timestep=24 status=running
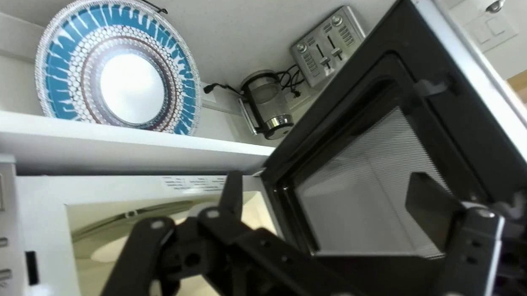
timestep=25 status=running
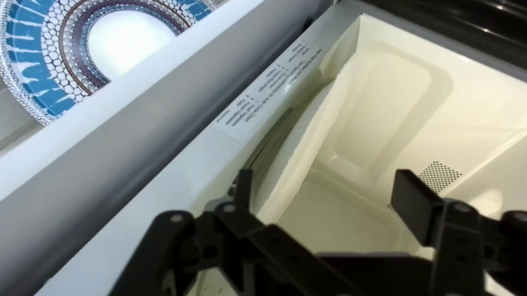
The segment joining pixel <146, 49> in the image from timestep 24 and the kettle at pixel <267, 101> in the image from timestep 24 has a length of 54.4 cm.
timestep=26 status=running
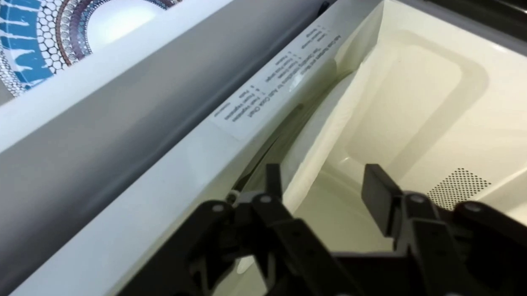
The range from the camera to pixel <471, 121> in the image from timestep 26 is 29.5 cm.
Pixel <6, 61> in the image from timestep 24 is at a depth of 64.7 cm.
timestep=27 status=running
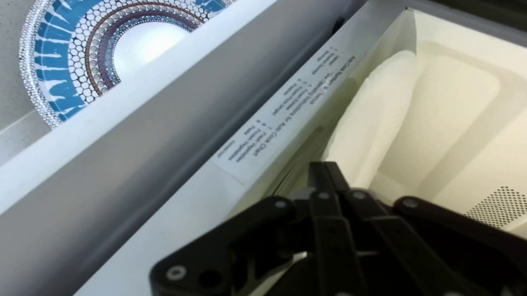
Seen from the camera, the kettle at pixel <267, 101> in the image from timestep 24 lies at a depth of 123.7 cm.
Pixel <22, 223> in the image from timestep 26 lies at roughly 12.8 cm from the camera.
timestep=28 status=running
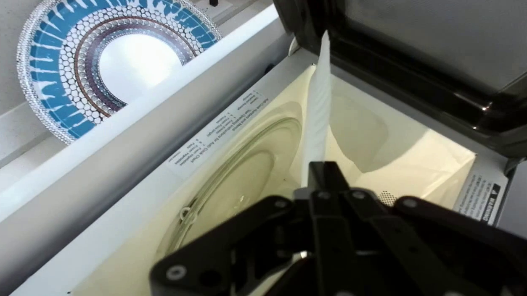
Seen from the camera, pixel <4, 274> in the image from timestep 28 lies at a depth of 21.7 cm.
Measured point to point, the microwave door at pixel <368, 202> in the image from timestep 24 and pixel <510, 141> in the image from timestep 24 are 19.9 cm apart.
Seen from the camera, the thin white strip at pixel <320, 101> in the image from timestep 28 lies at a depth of 19.7 cm.
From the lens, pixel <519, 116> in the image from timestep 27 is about 24.9 cm away.
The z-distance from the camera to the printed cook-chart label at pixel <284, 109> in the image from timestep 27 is 19.3 cm.
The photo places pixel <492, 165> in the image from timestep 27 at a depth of 29.2 cm.
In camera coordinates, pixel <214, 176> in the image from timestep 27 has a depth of 16.5 cm.
